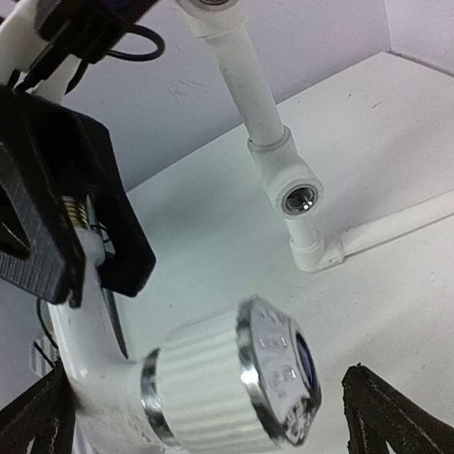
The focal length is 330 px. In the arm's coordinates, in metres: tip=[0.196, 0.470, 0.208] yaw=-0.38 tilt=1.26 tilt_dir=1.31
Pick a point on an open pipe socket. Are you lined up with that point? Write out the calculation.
Open pipe socket: pixel (300, 199)
Where the gripper would land if it went straight down: (215, 390)
Error right in the picture ≈ 0.043 m
Error up in the picture ≈ 0.142 m
Picture right, in the arm's axes = (cos(yaw), sin(yaw)) = (cos(-0.38), sin(-0.38)) = (0.929, -0.371)
Picture up, in the arm's axes = (-sin(yaw), cos(yaw)) = (0.371, 0.929)
Move = error right × picture right + error up × picture up = 0.043 × (0.929, -0.371) + 0.142 × (0.371, 0.929) = (0.093, 0.116) m
Goal = tip + move = (0.196, 0.470) + (0.093, 0.116) = (0.289, 0.586) m
Length of the move = √(0.093² + 0.116²) = 0.149 m
Lined up (within 0.02 m)? 0.149 ≥ 0.02, so no
